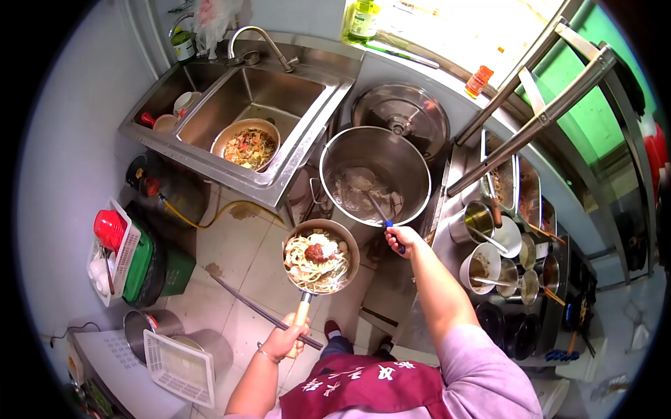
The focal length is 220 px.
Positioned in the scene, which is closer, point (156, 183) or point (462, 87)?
point (462, 87)

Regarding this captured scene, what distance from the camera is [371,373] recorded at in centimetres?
24.3

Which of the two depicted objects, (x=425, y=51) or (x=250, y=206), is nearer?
(x=425, y=51)

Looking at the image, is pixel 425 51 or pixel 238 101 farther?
pixel 238 101

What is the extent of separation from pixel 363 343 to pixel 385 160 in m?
1.191

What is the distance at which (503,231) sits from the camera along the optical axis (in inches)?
25.83

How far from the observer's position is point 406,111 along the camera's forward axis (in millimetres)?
1086

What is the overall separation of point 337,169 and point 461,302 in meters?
0.797

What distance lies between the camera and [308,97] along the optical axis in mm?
762

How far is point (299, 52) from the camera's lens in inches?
24.76

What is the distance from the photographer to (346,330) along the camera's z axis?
4.006ft

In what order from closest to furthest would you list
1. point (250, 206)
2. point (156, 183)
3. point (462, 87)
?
point (462, 87) < point (156, 183) < point (250, 206)

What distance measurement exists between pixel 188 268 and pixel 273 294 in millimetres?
665

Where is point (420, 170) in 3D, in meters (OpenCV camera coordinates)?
(0.289, -0.191, 0.806)

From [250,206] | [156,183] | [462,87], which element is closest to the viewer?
[462,87]

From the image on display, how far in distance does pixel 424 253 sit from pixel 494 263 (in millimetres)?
296

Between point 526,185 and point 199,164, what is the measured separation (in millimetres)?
1250

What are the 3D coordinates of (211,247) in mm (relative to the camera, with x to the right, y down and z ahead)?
(-953, 206, 1289)

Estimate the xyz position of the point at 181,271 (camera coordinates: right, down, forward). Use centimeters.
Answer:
(-111.8, 35.6, 109.6)

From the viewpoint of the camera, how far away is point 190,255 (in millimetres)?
1217

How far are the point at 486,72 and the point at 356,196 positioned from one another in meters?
0.795

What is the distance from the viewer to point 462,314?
324 mm

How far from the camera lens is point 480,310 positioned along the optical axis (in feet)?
1.842
